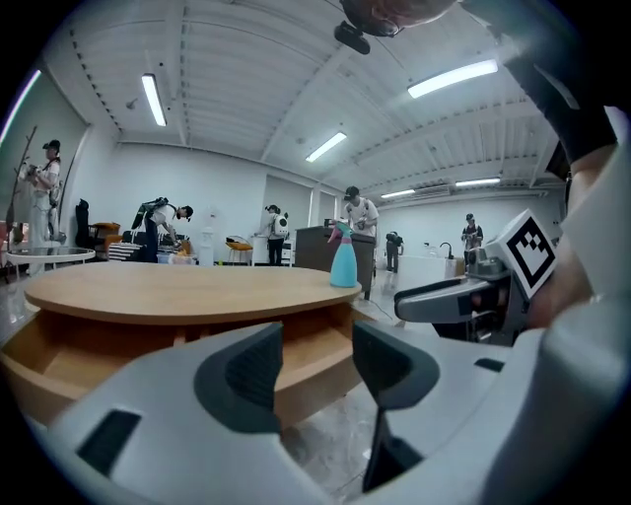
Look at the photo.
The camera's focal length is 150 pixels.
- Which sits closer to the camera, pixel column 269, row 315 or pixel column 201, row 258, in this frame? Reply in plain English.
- From the camera's viewpoint, the closer of pixel column 269, row 315 and pixel column 201, row 258 is pixel column 269, row 315.
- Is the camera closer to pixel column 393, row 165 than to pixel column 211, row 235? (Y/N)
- N
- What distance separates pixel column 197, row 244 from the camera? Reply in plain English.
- In this image, the depth of pixel column 197, row 244 is roughly 2.68 meters.
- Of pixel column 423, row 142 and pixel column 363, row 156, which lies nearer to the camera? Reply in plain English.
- Between pixel column 423, row 142 and pixel column 363, row 156, the one closer to the camera is pixel column 423, row 142.
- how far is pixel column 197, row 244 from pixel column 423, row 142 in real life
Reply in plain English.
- The distance separating pixel column 423, row 142 and pixel column 197, row 244 is roughly 5.08 meters.
